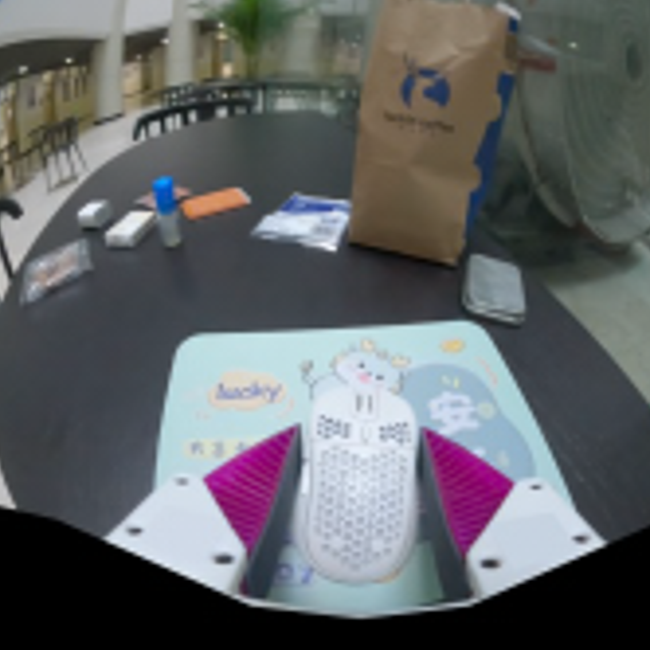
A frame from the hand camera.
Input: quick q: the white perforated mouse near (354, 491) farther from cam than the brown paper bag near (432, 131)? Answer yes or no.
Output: no
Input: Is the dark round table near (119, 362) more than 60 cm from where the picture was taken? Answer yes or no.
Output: no
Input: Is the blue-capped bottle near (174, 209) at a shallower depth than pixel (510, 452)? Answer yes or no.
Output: no
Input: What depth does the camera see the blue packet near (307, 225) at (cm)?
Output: 40.7 cm
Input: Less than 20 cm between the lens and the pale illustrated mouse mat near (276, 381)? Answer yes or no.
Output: no
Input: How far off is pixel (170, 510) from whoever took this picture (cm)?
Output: 8.5 cm
